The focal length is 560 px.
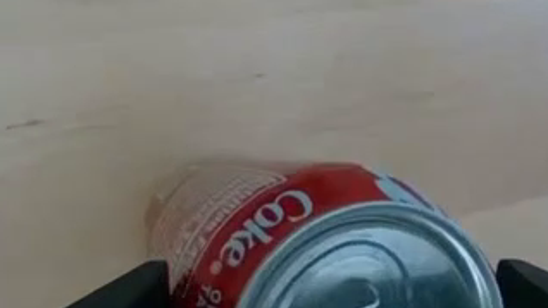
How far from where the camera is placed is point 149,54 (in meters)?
0.206

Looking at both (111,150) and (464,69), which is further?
(464,69)

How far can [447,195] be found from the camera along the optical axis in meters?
0.245

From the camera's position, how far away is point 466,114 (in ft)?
0.807

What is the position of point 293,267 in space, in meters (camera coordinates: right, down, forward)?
(0.003, 0.018, 0.088)

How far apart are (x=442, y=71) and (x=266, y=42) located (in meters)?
0.079

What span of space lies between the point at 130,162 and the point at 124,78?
0.101 feet

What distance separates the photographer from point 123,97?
204mm

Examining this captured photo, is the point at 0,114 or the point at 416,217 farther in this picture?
the point at 0,114

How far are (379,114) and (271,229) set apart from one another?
152 millimetres

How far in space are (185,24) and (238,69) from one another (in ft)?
0.084

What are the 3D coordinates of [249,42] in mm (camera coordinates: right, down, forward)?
(-10, -43, 217)

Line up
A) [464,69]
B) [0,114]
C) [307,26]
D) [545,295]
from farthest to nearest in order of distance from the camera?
[464,69] → [307,26] → [0,114] → [545,295]

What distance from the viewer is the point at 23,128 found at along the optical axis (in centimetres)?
19.5

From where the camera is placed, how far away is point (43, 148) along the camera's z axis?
19.7 centimetres

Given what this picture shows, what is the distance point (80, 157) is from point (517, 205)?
192 mm

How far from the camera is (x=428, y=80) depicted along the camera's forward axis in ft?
0.787

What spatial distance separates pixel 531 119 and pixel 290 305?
20.7cm

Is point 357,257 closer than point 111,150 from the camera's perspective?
Yes

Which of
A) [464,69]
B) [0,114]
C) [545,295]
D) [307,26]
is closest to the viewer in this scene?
[545,295]

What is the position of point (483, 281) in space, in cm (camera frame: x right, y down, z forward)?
(3.8, 2.3, 9.9)

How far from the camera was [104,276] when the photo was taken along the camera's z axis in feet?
0.670

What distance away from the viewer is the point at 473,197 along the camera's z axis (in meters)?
0.249
